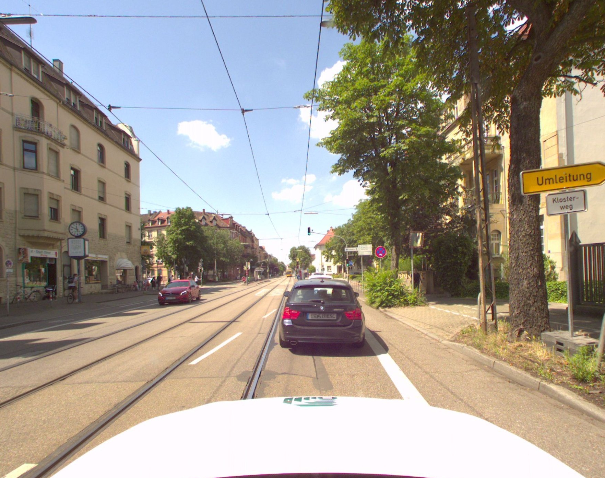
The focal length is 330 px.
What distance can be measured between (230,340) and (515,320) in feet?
18.9

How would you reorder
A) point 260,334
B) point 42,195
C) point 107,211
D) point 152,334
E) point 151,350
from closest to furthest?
point 151,350 → point 260,334 → point 152,334 → point 42,195 → point 107,211

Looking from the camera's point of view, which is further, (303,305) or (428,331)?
(428,331)

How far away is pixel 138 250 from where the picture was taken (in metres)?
38.7

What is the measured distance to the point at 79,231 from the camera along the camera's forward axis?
21261 mm

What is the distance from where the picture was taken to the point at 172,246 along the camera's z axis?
55.6 metres

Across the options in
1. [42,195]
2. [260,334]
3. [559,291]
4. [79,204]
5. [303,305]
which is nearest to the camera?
[303,305]

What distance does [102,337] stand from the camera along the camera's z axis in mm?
8654

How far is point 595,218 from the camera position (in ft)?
57.8

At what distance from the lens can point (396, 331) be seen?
8708mm

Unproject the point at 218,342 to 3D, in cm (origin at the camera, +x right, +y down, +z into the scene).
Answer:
(-191, 235, 742)

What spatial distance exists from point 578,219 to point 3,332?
25.7m

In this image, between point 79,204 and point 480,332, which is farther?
point 79,204

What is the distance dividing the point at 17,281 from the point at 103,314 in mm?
10245

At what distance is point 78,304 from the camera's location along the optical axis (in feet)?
67.5

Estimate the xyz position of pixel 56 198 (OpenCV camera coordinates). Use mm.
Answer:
(-17473, -2765, 24207)

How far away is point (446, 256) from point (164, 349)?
1429cm

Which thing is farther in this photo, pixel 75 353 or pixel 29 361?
pixel 75 353

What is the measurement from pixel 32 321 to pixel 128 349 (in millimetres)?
10235

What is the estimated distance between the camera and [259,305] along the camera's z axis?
1605 cm

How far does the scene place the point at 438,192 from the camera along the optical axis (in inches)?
603

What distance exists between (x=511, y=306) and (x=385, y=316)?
6517mm

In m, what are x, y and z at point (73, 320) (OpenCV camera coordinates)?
(-9.31, 3.31, 13.38)
